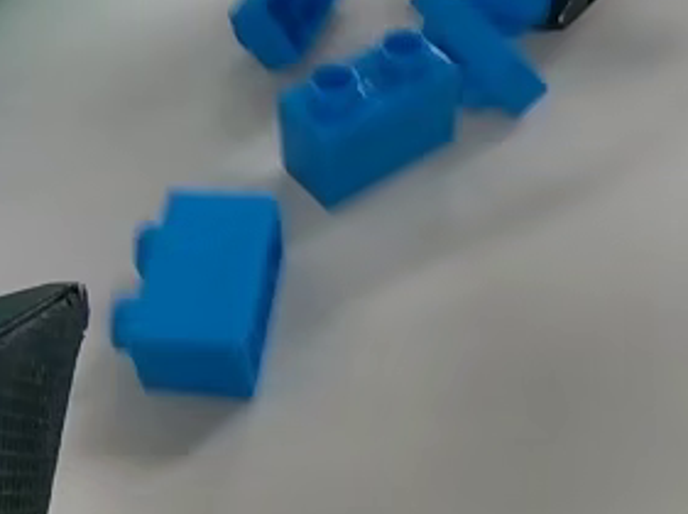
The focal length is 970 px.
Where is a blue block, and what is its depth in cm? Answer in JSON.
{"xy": [194, 321], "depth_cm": 15.6}
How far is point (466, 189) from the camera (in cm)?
18.8
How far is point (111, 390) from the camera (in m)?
0.164
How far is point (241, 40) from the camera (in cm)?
21.4
